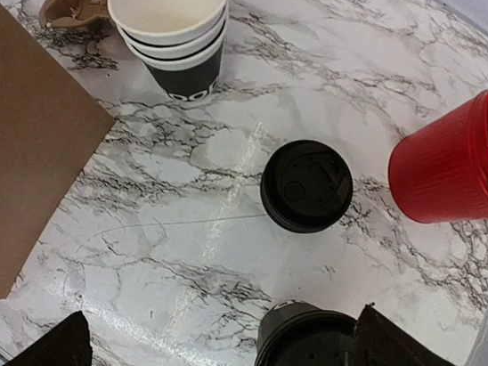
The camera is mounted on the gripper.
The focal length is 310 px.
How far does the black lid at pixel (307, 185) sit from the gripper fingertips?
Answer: 19.7 cm
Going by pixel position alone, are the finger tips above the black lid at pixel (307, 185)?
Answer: no
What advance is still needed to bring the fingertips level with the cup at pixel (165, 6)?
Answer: 22.2 cm
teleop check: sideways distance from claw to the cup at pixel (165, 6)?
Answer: 4.8 cm left
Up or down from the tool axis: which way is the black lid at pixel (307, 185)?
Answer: down
